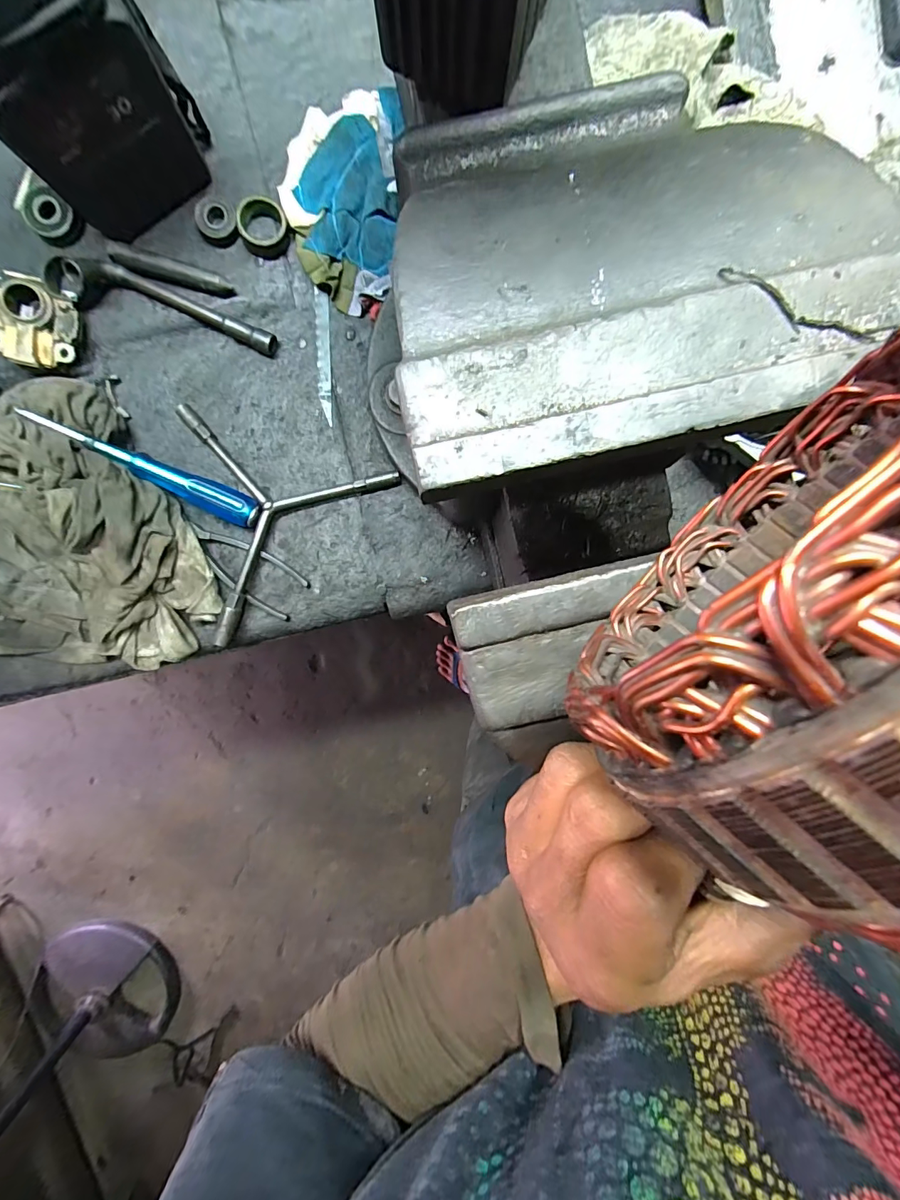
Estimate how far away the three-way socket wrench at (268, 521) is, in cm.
39.7
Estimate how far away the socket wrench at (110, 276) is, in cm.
37.4
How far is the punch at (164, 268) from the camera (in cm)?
37.9
